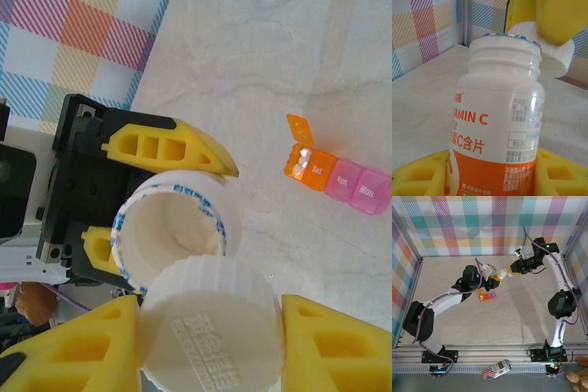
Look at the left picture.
How far should the end effector advance along its axis to be level with the orange box near column 309, row 167? Give it in centimetres. ~25.9 centimetres
You're trying to reach the orange box near column 309, row 167. Move left or right? right
Guess how far the white cap near column 212, row 326 is from the lens. Give it in centimetres. ~8.0 centimetres
